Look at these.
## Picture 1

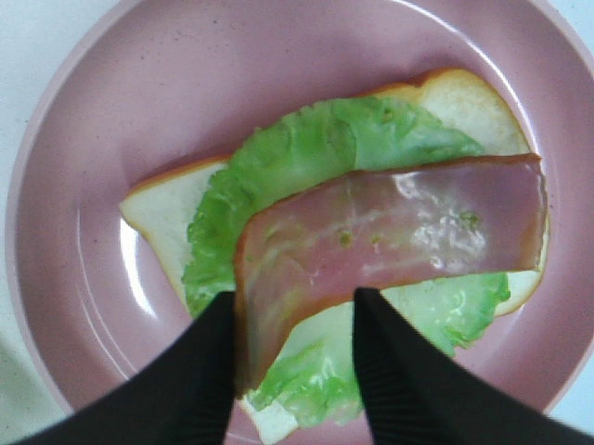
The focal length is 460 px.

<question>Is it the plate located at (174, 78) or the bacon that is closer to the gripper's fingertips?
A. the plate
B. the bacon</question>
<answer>B. the bacon</answer>
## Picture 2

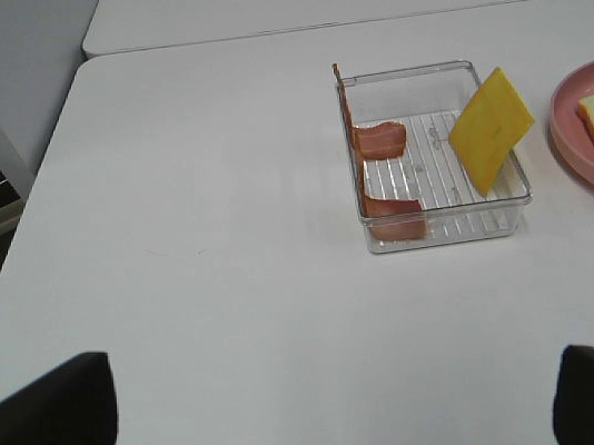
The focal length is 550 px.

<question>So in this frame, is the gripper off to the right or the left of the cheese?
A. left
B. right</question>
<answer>A. left</answer>
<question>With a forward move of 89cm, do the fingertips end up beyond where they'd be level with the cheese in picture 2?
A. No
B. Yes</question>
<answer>B. Yes</answer>
